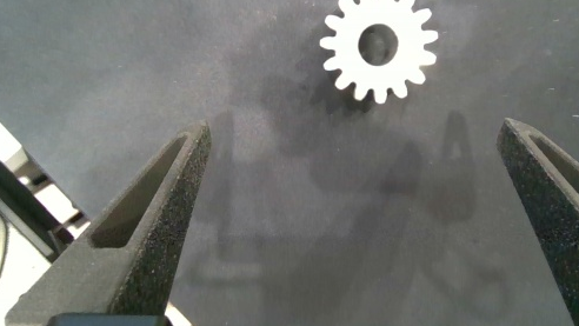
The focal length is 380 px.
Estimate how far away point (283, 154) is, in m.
0.171
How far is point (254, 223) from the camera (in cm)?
17.9
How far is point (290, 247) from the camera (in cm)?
18.1
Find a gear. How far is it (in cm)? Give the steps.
Location: (380, 18)
Opposite edges: (320, 43), (428, 43)
Size in the image = 428 - 320 = 108 px
Real size ≈ 4.0 cm
Distance from the camera = focal length · real size / size in the image = 380 · 4.0 / 108 = 14.1 cm
